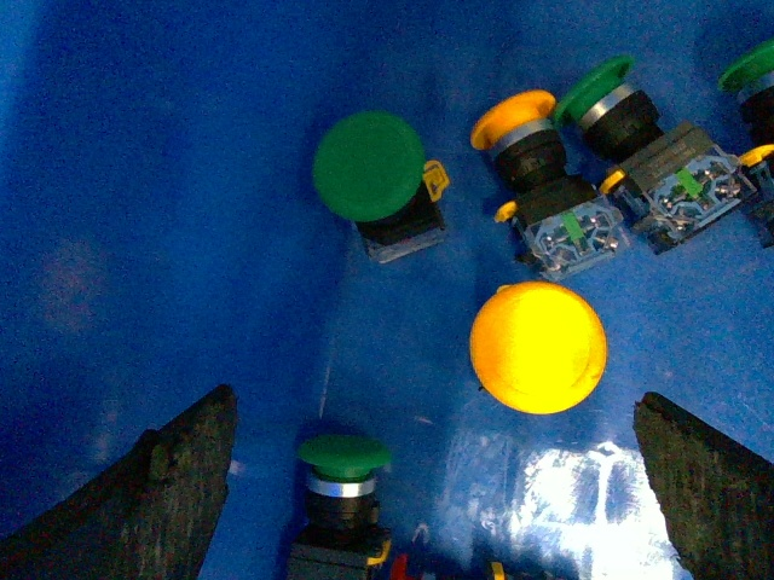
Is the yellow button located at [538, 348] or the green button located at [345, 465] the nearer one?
The yellow button.

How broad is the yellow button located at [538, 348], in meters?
0.039 meters.

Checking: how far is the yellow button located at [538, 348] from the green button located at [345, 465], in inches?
3.5 inches.

